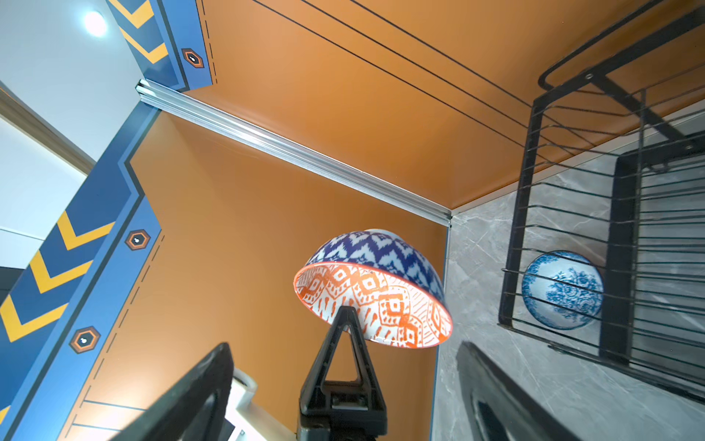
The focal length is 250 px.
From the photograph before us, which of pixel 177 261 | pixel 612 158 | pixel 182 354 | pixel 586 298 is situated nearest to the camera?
pixel 586 298

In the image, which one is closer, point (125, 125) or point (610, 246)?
point (610, 246)

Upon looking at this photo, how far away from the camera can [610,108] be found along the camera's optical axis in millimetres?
415

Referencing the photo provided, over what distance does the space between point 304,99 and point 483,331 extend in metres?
0.638

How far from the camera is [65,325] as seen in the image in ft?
1.598

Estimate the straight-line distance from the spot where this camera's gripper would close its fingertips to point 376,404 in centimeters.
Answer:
13.1

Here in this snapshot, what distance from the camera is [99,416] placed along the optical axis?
470 millimetres

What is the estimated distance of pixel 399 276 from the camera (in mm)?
148

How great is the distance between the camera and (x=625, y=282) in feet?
1.104

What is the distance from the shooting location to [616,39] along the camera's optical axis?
333 mm

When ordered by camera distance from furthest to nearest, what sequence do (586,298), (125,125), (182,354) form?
(125,125), (182,354), (586,298)

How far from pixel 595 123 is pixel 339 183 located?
0.570m

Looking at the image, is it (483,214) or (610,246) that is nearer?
(610,246)

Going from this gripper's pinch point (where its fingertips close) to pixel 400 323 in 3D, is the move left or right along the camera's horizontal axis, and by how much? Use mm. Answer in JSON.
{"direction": "right", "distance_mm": 51}

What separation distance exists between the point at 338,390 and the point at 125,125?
0.764 metres

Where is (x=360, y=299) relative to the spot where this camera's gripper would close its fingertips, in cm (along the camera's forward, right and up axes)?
(13.7, 1.7, -2.5)

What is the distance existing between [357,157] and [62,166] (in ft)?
7.131

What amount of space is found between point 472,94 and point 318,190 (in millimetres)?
447

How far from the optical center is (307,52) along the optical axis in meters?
0.460

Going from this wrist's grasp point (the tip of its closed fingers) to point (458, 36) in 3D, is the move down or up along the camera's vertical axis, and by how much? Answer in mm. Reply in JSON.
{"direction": "up", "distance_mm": 303}

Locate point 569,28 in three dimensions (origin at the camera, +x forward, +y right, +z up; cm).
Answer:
(33.5, 30.7, 23.5)

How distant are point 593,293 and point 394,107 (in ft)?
1.486

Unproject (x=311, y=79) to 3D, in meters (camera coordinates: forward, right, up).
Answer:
(0.512, -0.068, 0.259)

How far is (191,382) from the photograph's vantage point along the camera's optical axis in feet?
0.239

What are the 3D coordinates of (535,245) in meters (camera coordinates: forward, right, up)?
(0.508, 0.395, -0.061)

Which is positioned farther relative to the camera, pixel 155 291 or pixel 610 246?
pixel 155 291

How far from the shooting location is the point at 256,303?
23.87 inches
